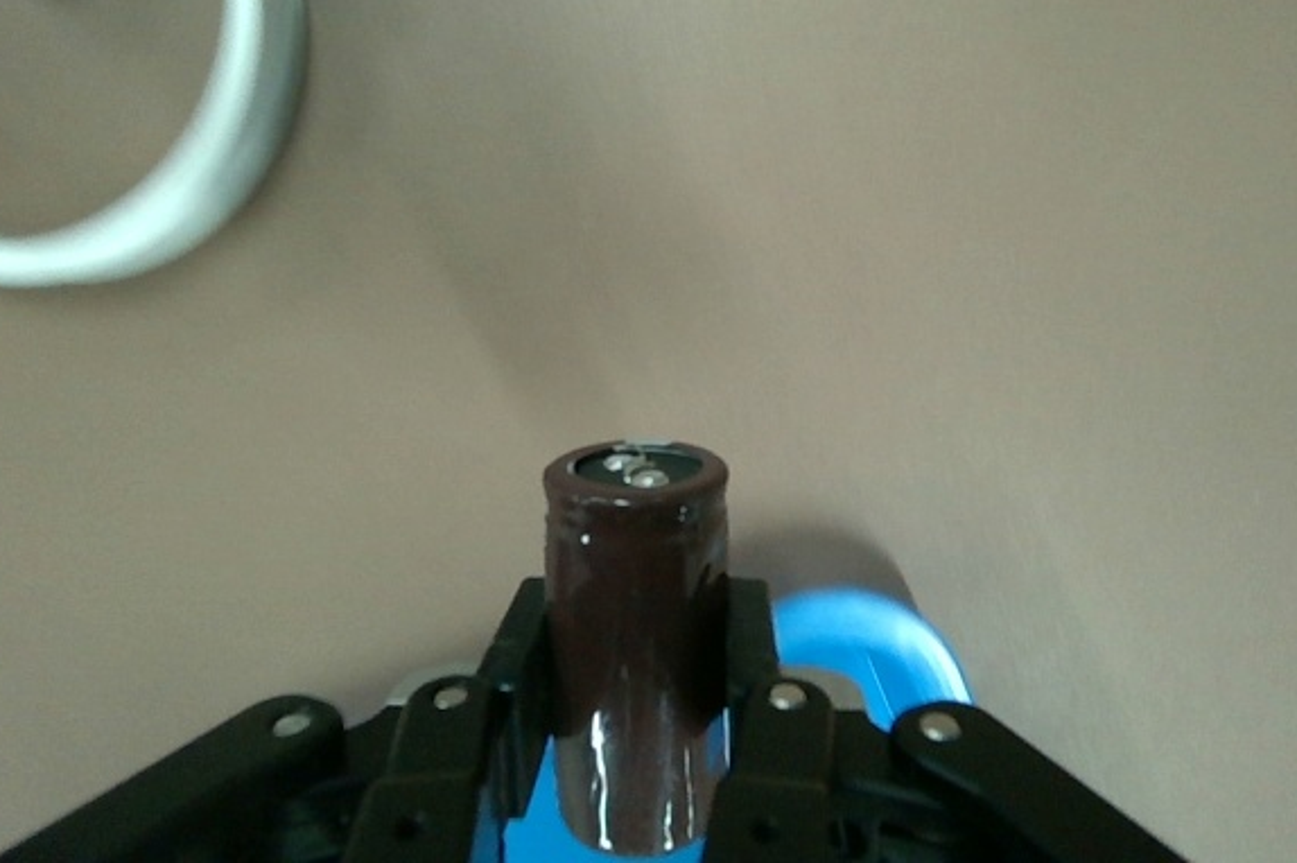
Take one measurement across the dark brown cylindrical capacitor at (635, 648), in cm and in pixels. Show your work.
True span ≈ 2.8 cm
Opposite edges: (552, 648), (726, 648)
Span in the image = 726 - 552 = 174 px
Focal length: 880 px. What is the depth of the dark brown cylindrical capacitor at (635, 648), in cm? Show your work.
Depth = focal length × true span / span in the image = 880 × 2.8 / 174 = 14.2 cm
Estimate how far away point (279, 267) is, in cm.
27.9
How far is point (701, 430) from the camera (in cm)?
27.6
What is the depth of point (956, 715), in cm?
11.0
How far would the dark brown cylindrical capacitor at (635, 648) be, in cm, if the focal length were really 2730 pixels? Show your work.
Depth = focal length × true span / span in the image = 2730 × 2.8 / 174 = 43.9 cm
